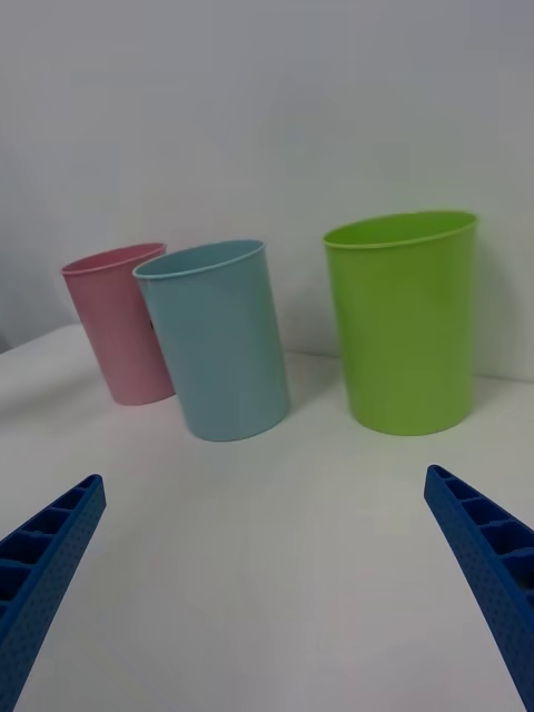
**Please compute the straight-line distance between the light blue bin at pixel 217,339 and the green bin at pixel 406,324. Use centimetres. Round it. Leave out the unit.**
20

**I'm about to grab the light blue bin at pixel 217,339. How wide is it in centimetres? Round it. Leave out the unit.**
14

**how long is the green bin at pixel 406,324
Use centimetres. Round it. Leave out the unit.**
25

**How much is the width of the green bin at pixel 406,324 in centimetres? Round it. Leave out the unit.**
13

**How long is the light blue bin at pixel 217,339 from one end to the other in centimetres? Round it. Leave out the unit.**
27

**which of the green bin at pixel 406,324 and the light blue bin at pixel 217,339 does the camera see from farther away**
light blue bin

